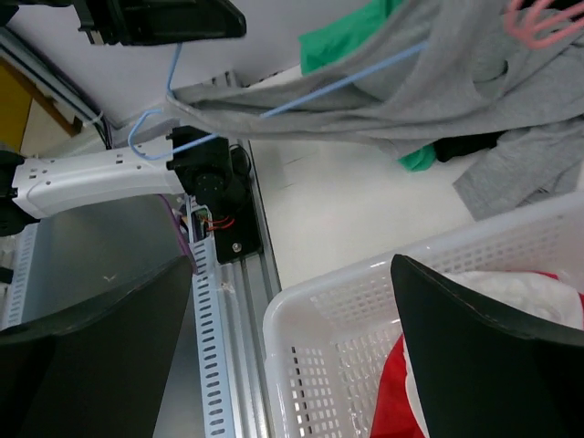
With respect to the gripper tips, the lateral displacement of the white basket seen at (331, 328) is 4.5 cm right.
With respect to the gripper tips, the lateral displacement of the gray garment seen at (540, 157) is 26.9 cm right.
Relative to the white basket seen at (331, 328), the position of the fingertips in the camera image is higher.
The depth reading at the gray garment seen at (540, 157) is 38.2 cm.
